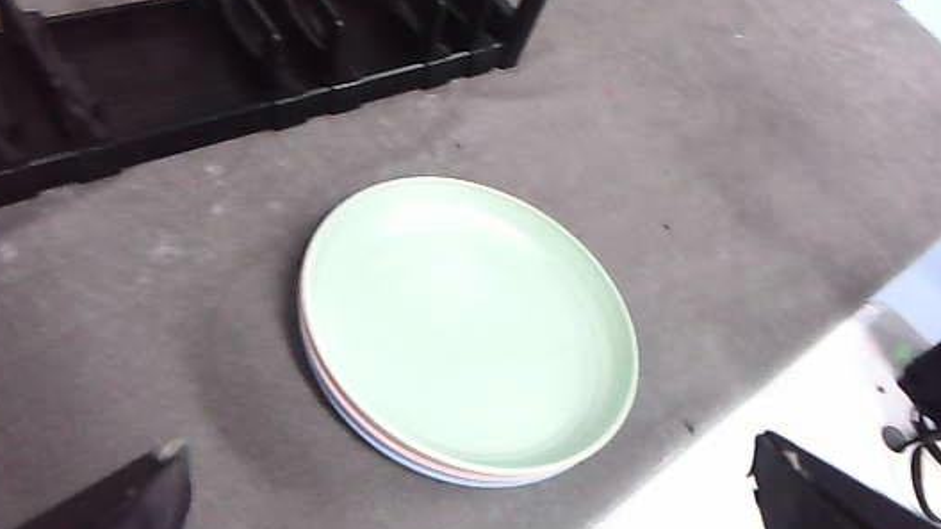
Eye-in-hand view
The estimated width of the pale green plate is 20.5 centimetres.
